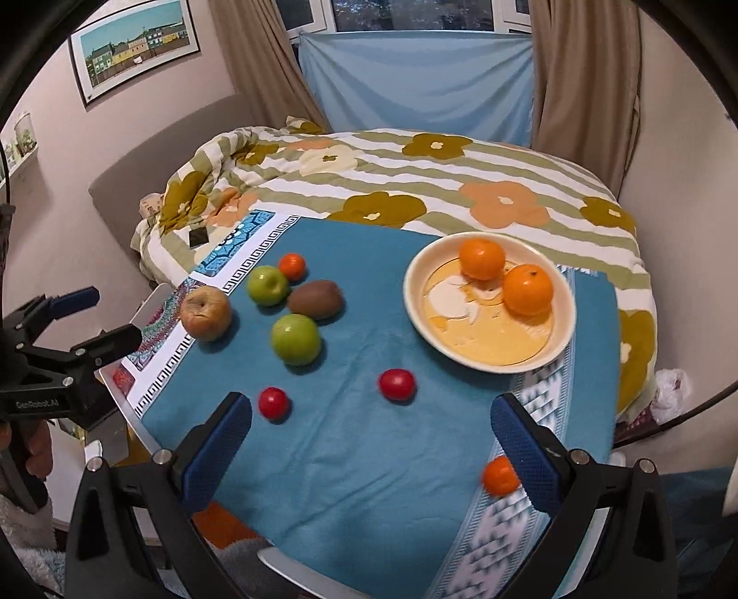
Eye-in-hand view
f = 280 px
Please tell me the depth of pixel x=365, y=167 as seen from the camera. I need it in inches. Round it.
approx. 38 inches
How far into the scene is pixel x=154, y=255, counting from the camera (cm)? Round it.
approx. 83 centimetres
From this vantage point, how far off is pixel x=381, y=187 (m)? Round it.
approx. 0.85 metres
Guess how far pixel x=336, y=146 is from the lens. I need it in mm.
approx. 1077 millimetres
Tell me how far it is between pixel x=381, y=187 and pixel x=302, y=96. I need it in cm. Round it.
approx. 108 centimetres
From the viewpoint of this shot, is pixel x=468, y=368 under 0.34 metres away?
yes
